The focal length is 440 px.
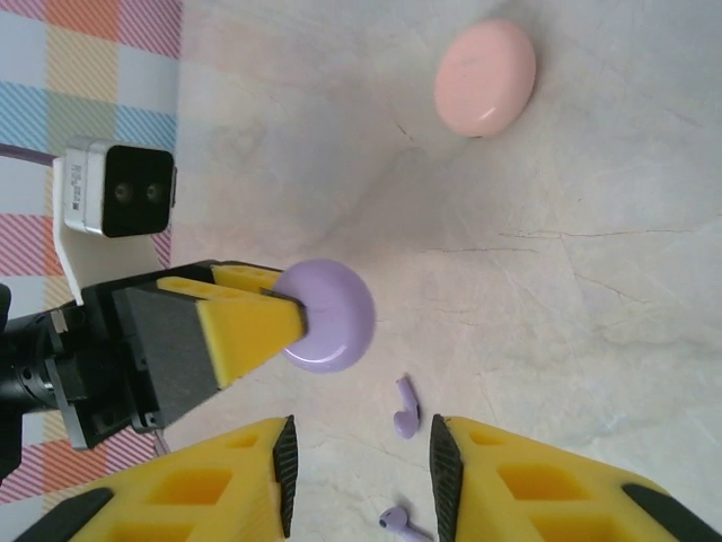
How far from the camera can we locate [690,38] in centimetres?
14.6

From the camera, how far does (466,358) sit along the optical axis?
221mm

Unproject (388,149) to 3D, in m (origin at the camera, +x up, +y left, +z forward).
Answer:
(0.074, -0.020, 0.268)

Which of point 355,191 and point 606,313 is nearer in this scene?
point 606,313

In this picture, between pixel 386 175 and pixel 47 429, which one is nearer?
pixel 386 175

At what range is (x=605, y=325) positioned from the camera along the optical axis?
16.7 centimetres

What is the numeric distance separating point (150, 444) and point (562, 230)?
31.79 inches

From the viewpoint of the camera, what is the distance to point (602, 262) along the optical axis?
0.168 metres

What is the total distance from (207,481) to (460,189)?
0.188 metres

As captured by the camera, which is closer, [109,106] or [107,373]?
[107,373]

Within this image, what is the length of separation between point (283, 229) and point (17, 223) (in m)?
0.477

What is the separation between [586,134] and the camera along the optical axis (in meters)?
0.173

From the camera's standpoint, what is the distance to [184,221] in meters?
0.623

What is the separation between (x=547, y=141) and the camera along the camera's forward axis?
18.6 cm

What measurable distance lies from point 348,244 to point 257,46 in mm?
247

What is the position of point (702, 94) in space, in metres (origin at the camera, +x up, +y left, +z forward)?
(0.058, -0.113, 0.143)

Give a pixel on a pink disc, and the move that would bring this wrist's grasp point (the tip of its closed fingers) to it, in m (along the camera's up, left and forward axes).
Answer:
[485, 77], offset (0.118, -0.054, 0.094)

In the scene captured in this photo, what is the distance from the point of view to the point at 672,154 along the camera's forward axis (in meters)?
0.150
